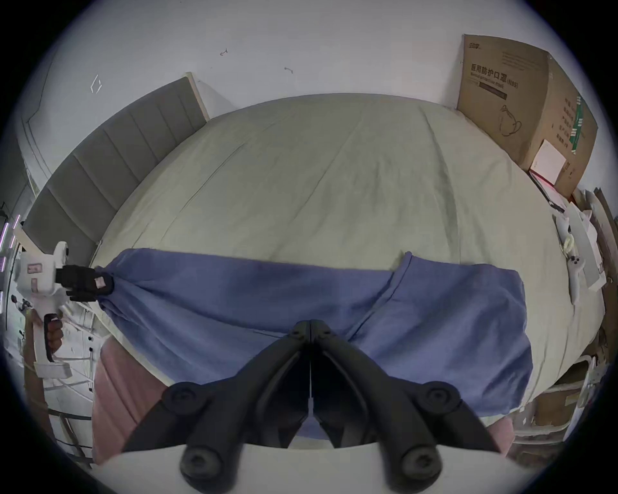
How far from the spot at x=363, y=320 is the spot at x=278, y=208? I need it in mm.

192mm.

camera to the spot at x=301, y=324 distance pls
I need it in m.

0.100m.

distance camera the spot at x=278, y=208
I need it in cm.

26.4cm.

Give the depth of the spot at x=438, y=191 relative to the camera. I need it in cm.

24.1cm.

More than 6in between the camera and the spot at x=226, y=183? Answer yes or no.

Yes.

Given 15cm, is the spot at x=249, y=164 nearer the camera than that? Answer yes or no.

No.

